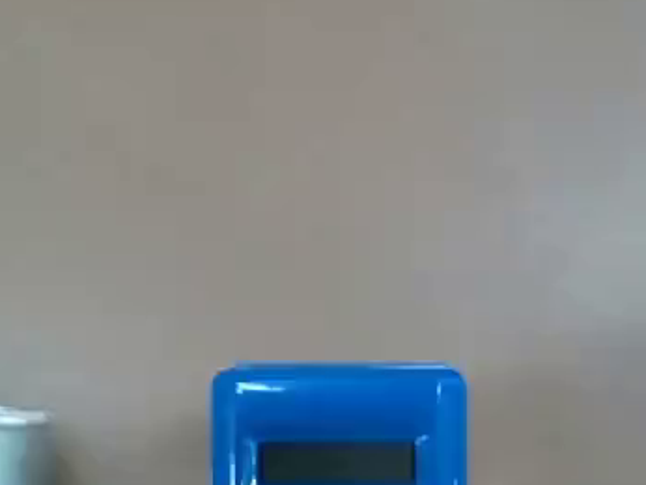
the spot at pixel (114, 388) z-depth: 28.9 centimetres
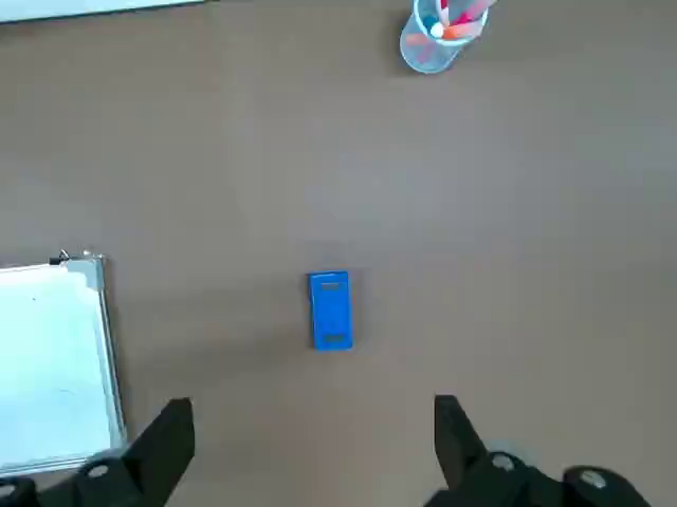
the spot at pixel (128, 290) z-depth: 58.4 centimetres
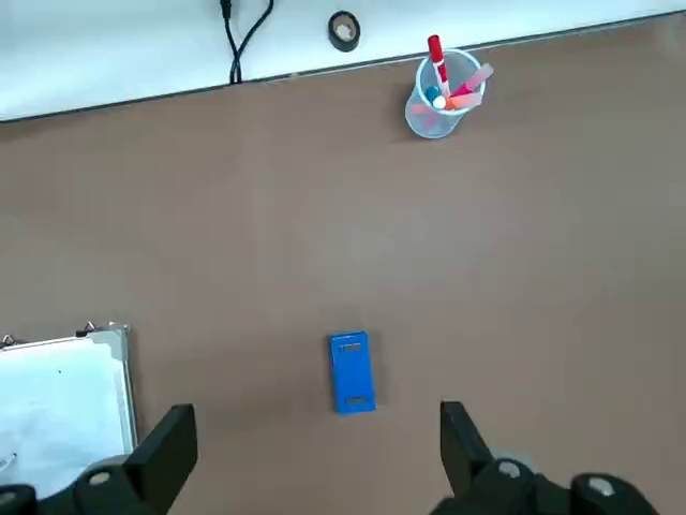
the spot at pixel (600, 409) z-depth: 60.1 centimetres
